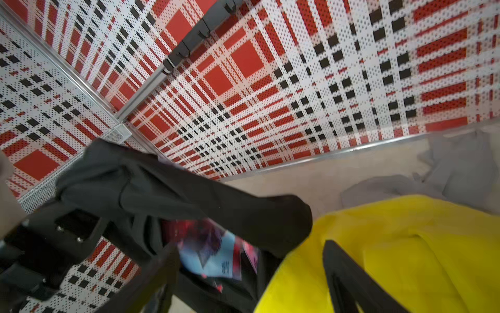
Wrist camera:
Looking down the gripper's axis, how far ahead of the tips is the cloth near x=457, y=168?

21.3cm.

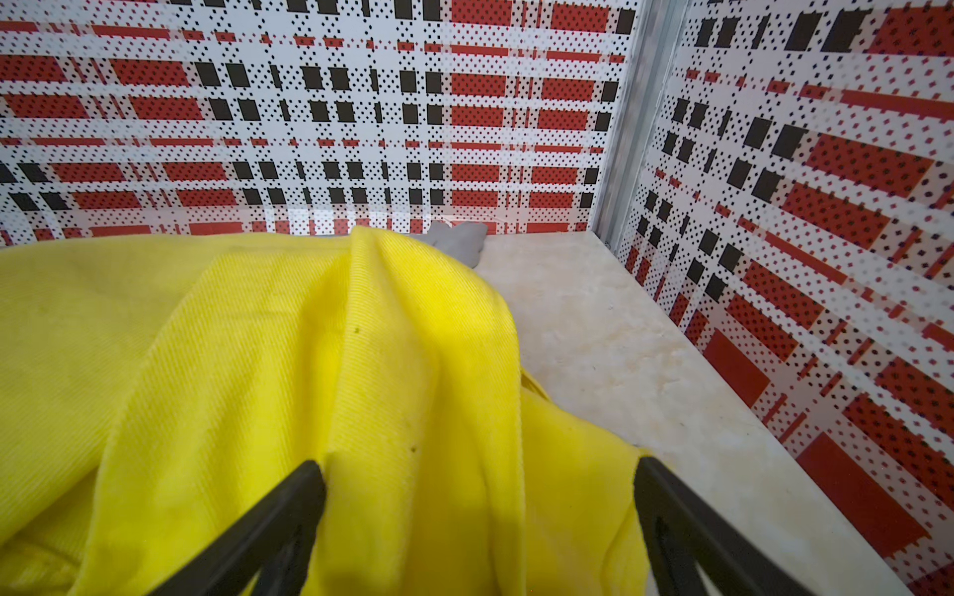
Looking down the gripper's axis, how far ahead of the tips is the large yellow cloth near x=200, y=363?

3.1cm.

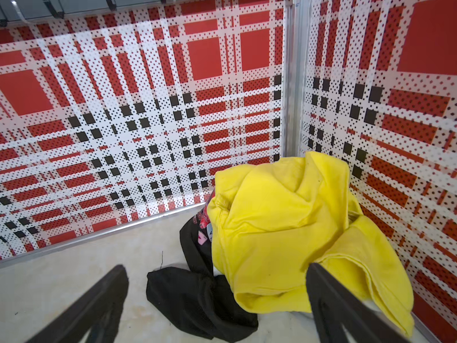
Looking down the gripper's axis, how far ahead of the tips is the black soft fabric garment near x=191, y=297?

14.1cm.

